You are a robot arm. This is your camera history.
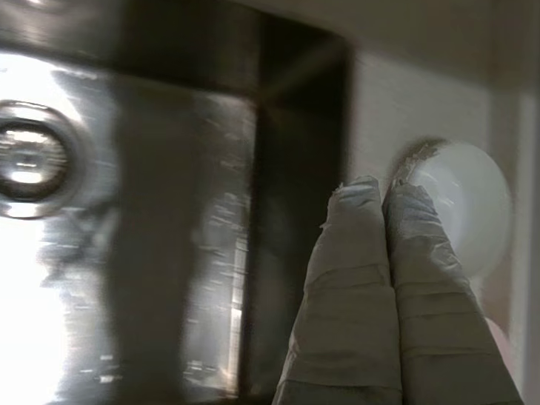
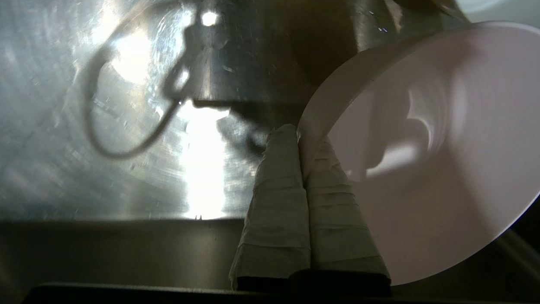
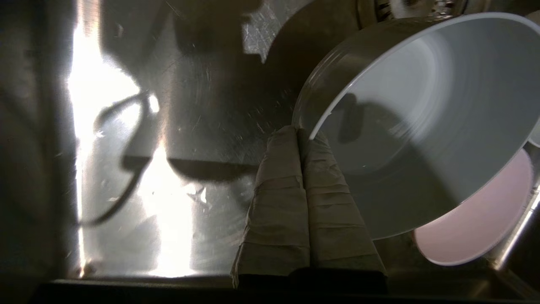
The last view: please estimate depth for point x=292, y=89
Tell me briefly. Maybe 0.231 m.
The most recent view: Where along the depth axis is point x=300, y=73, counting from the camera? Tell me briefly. About 0.231 m from the camera.
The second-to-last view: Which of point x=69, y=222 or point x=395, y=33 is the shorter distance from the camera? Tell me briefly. Point x=395, y=33 is nearer the lens.
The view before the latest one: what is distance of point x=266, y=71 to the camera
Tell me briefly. I'd estimate 0.195 m.
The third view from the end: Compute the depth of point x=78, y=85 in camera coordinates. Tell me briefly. Estimated at 0.563 m.
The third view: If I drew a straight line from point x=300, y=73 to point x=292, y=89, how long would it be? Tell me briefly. They're about 0.014 m apart.
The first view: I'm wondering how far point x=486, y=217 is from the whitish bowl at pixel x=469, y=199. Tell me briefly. The distance is about 0.026 m.
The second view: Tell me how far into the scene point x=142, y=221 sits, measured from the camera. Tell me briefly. It's 0.241 m away.
